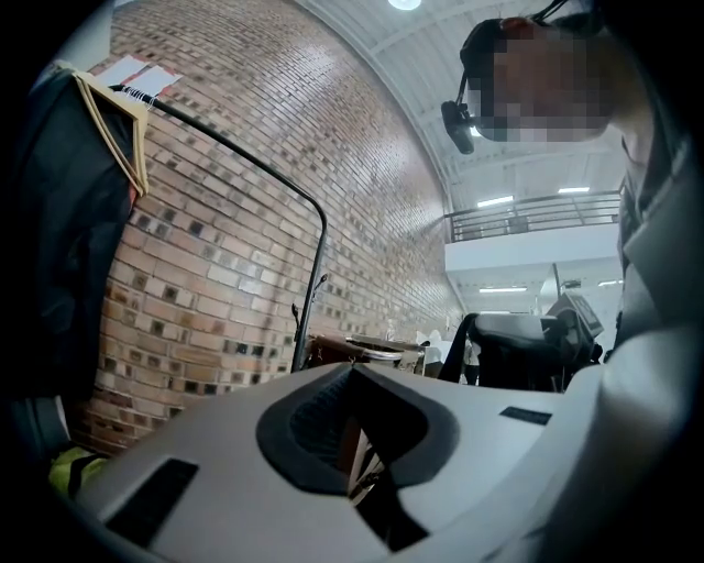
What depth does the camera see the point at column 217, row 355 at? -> 19.2 inches.
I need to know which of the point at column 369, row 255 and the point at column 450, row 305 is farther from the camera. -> The point at column 450, row 305.
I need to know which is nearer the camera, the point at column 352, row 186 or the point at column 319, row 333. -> The point at column 319, row 333.
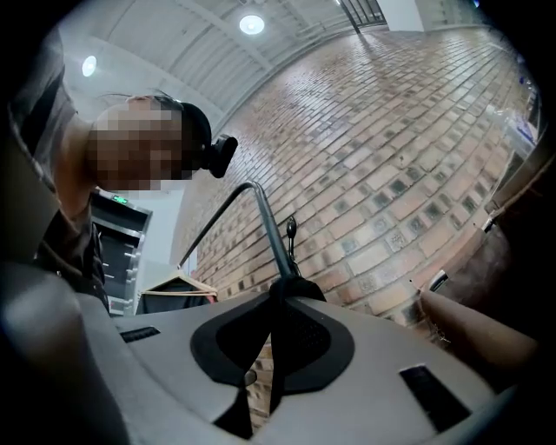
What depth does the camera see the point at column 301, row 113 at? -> 31.5 inches.
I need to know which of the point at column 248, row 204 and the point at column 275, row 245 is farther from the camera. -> The point at column 248, row 204.
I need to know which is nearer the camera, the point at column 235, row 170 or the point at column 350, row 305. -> The point at column 350, row 305.
